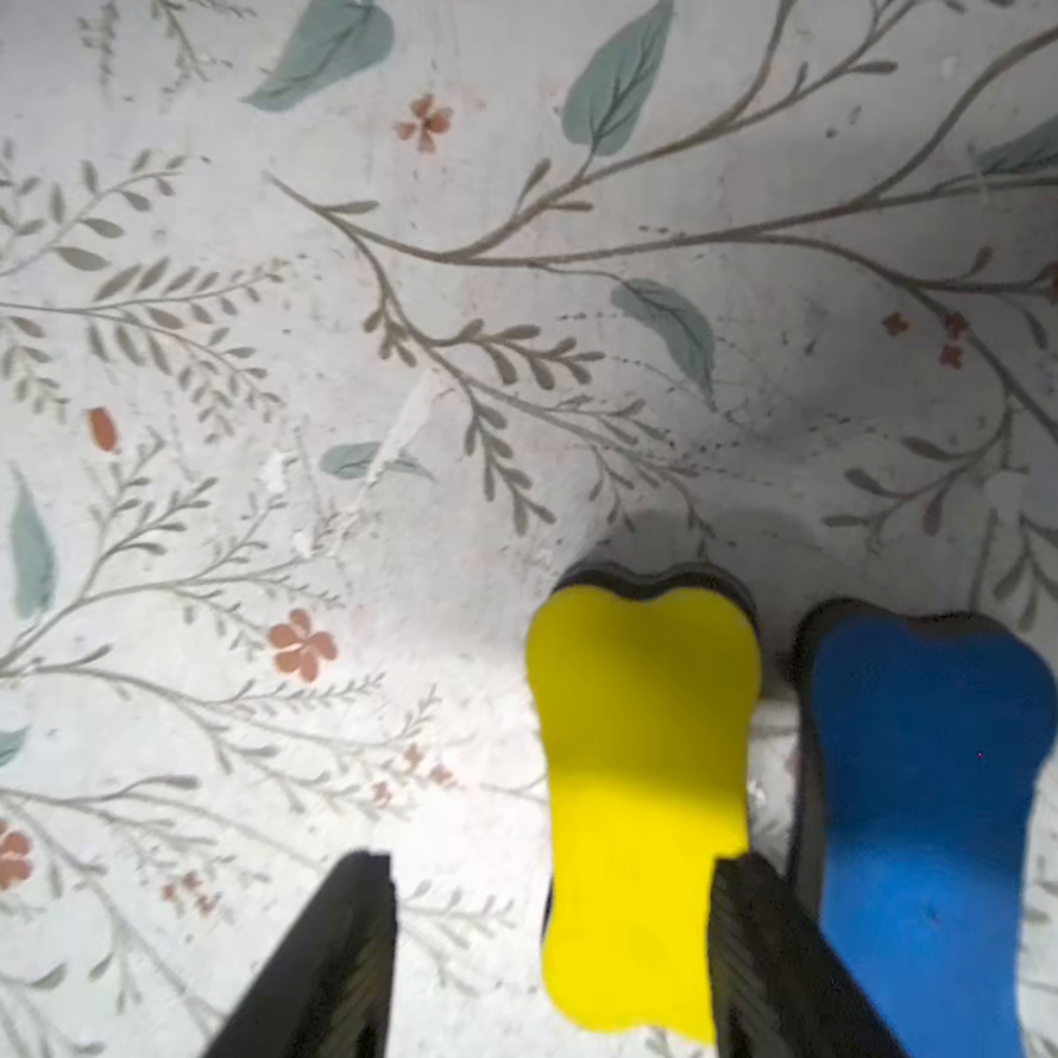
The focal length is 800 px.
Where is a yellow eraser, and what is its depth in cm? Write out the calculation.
Pixel: (634, 789)
Edges: (643, 597), (643, 1026)
Size in the image = 1026 - 597 = 429 px
Real size: about 6.8 cm
Distance = focal length * real size / size in the image = 800 * 6.8 / 429 = 12.7 cm
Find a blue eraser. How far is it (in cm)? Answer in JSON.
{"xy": [923, 829], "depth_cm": 12.5}
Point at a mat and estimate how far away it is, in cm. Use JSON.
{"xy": [73, 484], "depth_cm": 17.8}
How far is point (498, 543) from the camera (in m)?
0.159
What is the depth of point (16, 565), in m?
0.181
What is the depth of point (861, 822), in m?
0.126
